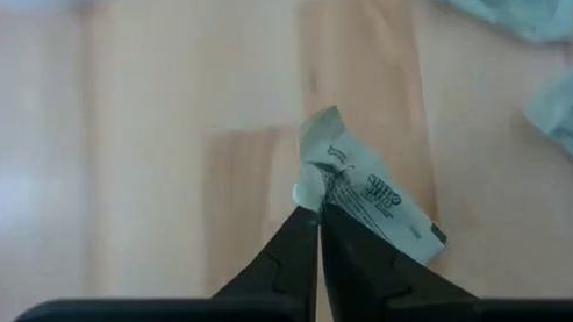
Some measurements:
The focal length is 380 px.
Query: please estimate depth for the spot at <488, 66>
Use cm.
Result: ~12.5 cm.
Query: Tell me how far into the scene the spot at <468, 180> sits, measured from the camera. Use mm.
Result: ~123 mm.
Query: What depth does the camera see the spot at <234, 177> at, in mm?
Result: ~147 mm.
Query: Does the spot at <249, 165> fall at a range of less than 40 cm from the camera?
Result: Yes.
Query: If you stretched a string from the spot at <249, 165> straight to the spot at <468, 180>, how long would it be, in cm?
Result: ~7.8 cm.
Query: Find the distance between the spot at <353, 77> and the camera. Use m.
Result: ~0.137 m.
